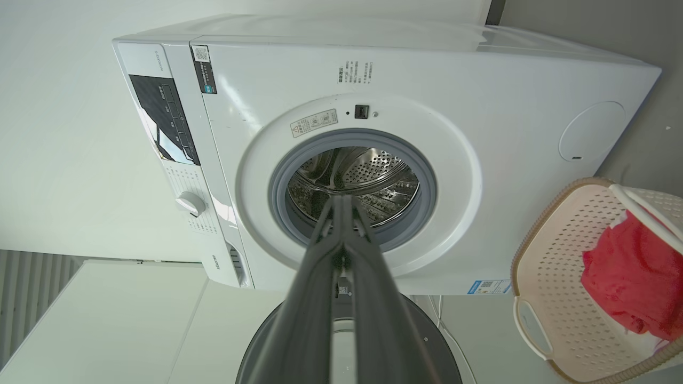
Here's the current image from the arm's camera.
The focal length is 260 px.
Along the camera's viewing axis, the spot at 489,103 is 40.4 centimeters out.
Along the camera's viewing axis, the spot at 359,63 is 36.9 centimeters out.
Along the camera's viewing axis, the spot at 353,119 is 44.0 centimeters out.
